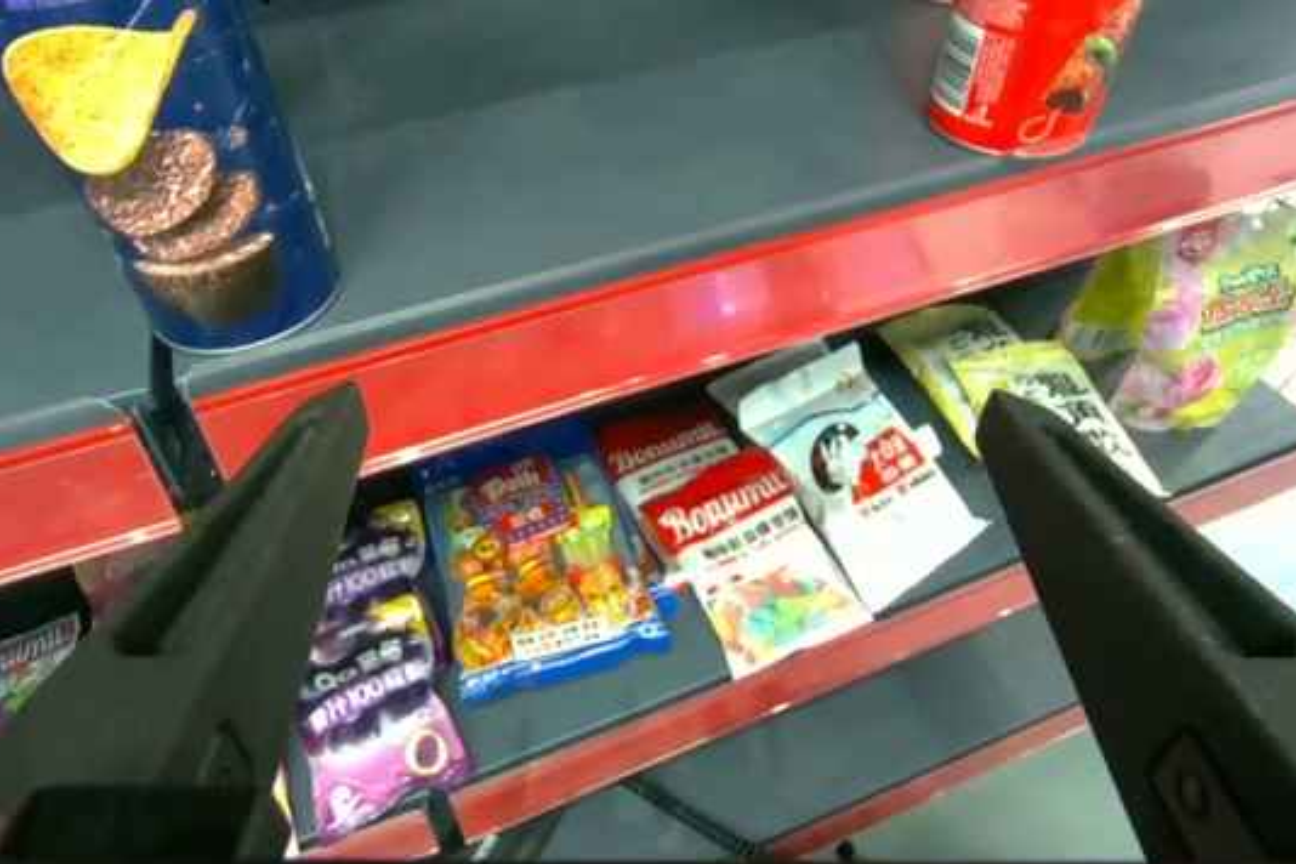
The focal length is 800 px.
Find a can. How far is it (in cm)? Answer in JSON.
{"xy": [137, 83], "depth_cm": 19.9}
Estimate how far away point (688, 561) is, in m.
0.638
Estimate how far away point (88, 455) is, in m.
0.247
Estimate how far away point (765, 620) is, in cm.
62.5
